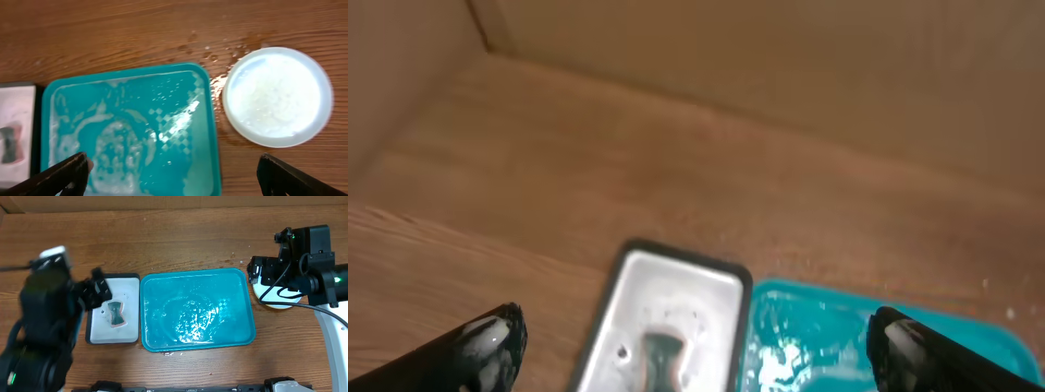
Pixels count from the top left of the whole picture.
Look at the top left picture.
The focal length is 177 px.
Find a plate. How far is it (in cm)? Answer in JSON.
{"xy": [278, 97], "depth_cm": 33.8}
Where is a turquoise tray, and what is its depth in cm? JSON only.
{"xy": [195, 163], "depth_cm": 35.8}
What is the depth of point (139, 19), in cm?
43.0
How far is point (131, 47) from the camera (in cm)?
42.5
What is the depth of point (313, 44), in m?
0.346
